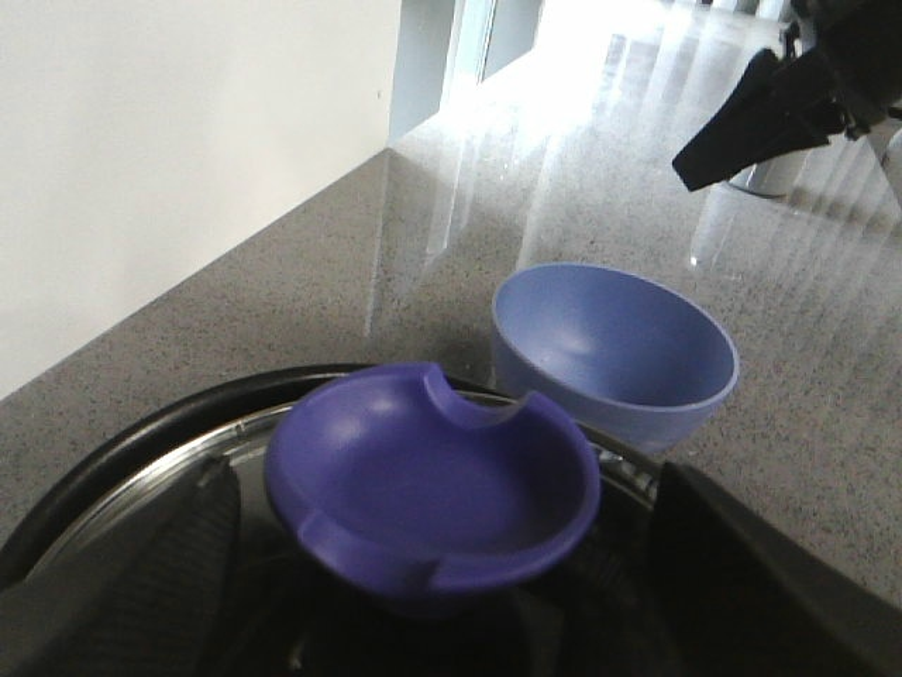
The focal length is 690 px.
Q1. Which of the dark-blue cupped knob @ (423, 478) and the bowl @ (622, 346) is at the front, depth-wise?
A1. dark-blue cupped knob

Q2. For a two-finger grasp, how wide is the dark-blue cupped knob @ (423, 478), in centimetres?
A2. 6.0

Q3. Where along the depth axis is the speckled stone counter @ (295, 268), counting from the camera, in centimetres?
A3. 53.0

